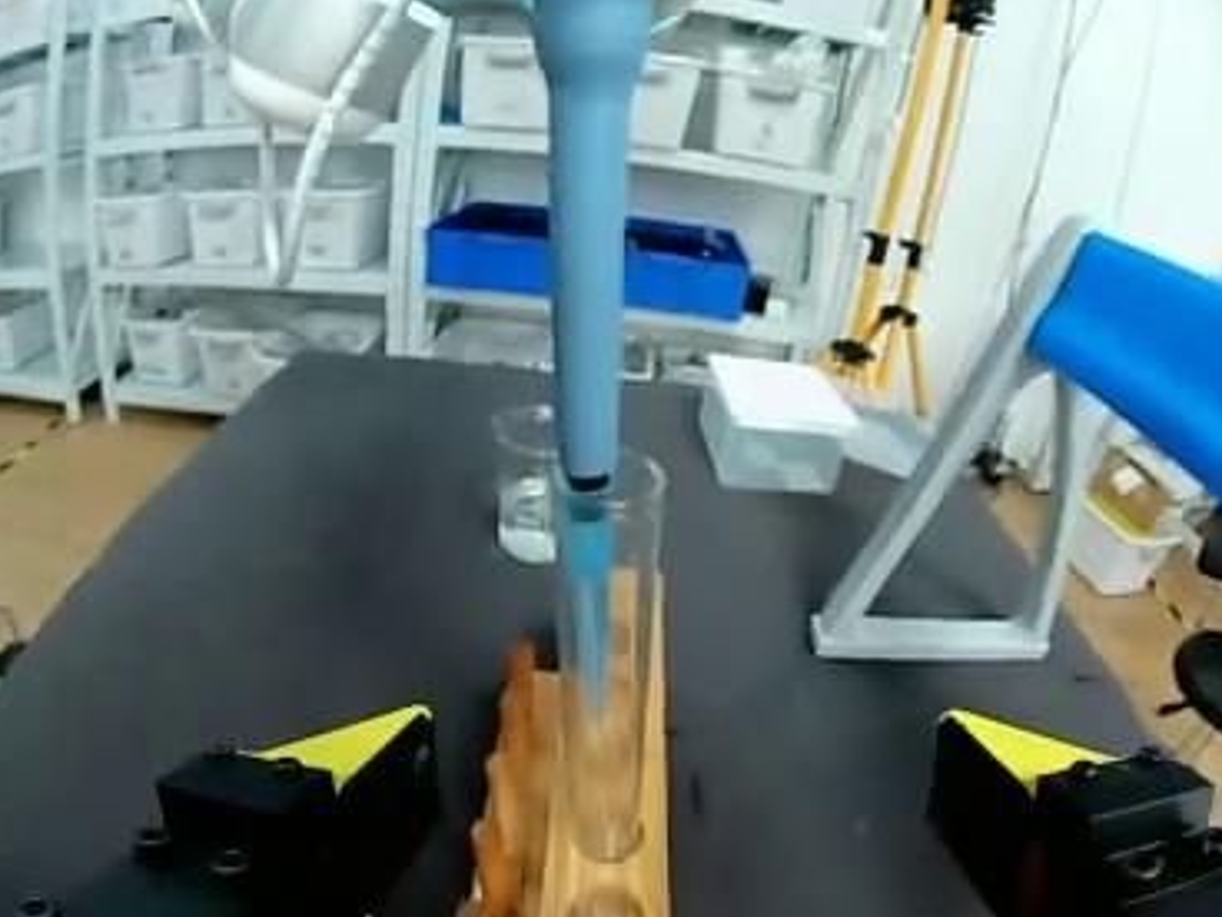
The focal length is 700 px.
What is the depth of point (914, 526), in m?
0.36
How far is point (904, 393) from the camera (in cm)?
250.4
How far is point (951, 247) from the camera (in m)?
2.32
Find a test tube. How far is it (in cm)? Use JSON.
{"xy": [615, 586], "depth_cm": 13.2}
